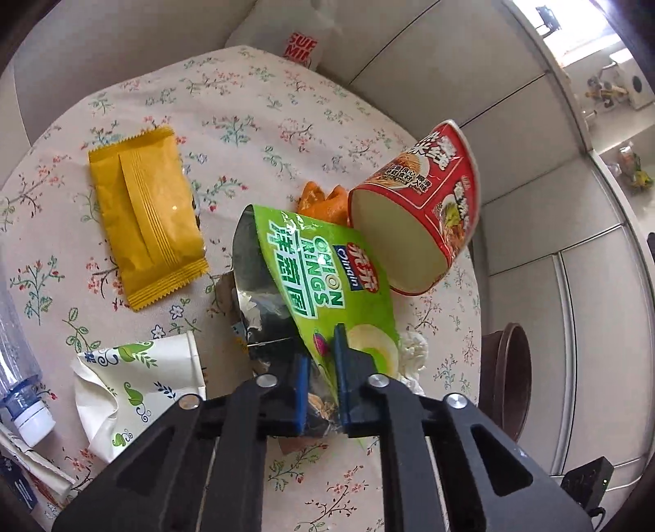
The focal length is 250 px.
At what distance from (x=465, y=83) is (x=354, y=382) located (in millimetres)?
944

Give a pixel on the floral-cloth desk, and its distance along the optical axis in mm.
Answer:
[254, 102], 223 mm

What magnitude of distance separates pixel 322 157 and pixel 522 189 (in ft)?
3.492

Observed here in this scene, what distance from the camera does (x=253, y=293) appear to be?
0.112 metres

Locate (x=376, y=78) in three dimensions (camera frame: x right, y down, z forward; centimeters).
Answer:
(18.3, -65.6, 66.4)

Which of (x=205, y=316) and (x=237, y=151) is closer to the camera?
(x=205, y=316)

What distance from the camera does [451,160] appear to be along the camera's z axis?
0.148 metres

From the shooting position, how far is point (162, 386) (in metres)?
0.096

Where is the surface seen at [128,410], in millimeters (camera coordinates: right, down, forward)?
(-100, 72, 85)

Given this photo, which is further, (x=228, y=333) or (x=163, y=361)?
(x=228, y=333)

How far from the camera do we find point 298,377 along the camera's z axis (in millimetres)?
79

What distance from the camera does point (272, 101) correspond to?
0.239 m

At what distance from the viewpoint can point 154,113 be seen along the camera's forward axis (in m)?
0.159

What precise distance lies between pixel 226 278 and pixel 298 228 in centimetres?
6.6

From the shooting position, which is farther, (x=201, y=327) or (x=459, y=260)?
(x=459, y=260)

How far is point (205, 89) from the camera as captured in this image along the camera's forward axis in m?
0.195

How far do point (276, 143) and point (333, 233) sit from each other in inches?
5.42

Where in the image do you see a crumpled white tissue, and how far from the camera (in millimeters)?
(412, 352), 191 millimeters

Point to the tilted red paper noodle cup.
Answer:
[426, 213]

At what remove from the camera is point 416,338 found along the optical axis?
7.66 inches
